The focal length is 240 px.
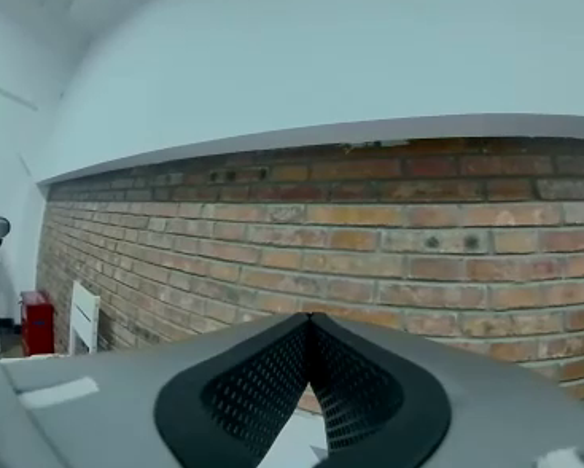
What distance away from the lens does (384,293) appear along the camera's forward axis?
50.0 centimetres

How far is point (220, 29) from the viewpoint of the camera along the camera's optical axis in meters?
0.65

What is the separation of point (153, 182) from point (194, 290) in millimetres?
502

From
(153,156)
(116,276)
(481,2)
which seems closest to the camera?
(481,2)

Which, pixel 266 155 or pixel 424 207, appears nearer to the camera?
pixel 424 207

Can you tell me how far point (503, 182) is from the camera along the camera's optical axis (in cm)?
40.0

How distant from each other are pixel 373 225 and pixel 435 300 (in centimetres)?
21.2

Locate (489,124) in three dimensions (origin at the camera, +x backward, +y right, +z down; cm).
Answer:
(-34.1, 38.2, -20.1)

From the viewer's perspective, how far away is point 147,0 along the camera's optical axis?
1.18 meters

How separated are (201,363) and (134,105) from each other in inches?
44.68

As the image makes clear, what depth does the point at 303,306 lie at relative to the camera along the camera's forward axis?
0.58 m

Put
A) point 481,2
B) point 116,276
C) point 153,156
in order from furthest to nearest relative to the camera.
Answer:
point 116,276 > point 153,156 > point 481,2

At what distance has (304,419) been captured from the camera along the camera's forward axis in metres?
0.52

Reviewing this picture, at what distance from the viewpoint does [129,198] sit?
986mm

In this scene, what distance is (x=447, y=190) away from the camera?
45.6 centimetres

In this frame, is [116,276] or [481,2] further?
[116,276]

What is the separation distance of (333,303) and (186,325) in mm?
490

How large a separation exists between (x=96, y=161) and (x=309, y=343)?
1.28 metres

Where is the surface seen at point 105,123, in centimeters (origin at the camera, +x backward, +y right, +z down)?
(-94.8, -93.5, -50.7)

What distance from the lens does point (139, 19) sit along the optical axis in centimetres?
112.3

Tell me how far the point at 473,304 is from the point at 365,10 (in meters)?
0.73

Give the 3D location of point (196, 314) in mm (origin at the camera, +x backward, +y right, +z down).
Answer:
(-724, -297, 254)

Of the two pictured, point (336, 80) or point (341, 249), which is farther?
point (341, 249)
